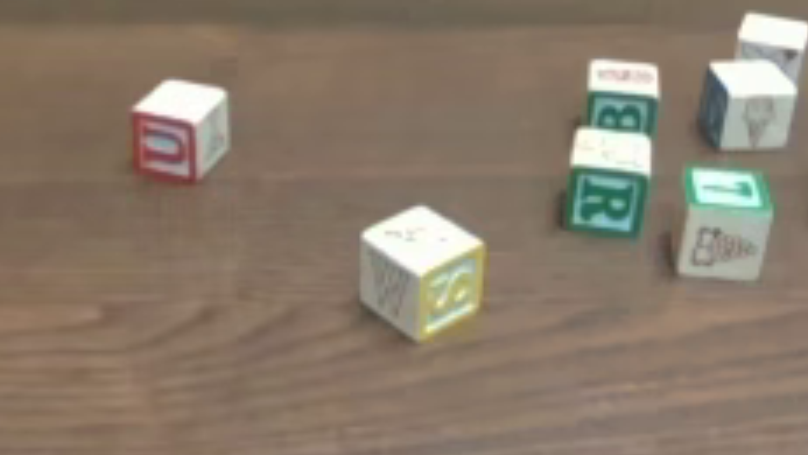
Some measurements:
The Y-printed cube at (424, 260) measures five centimetres across.
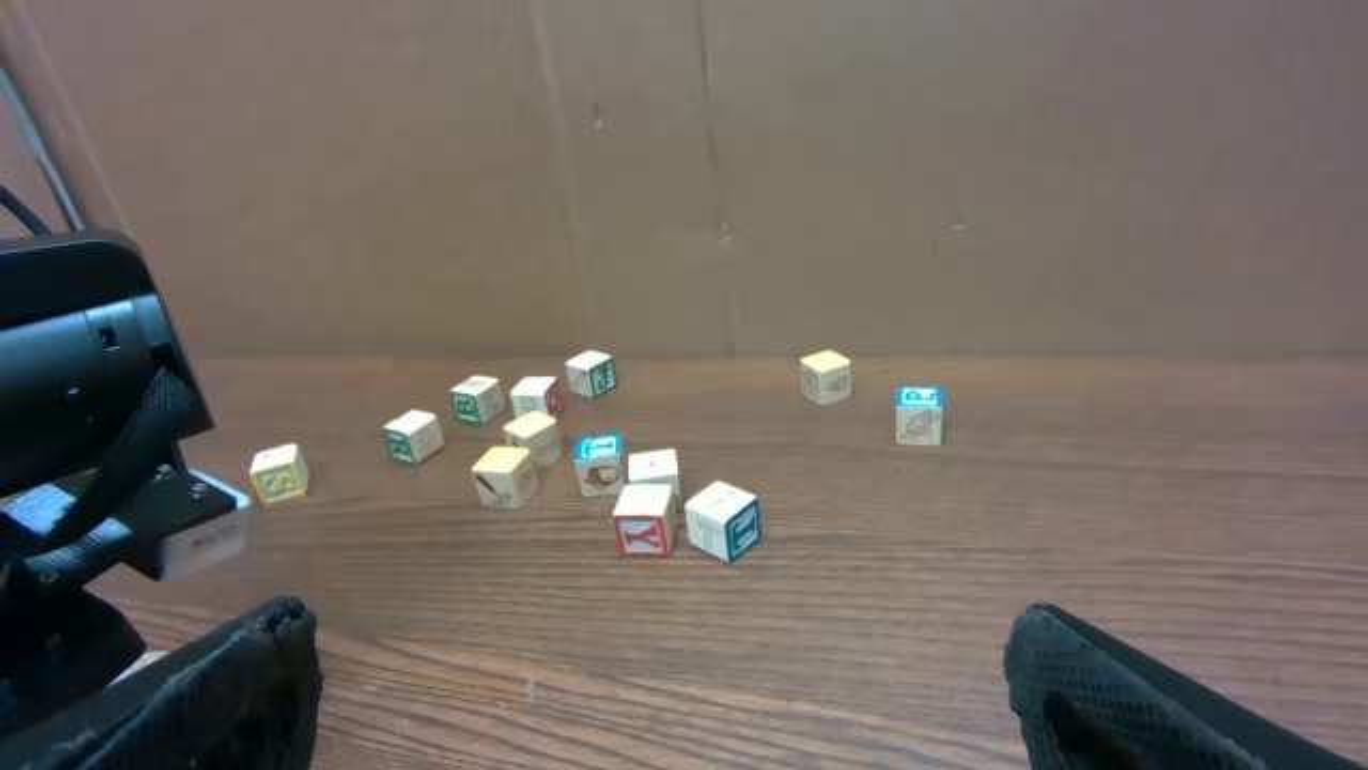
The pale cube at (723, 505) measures four centimetres across.
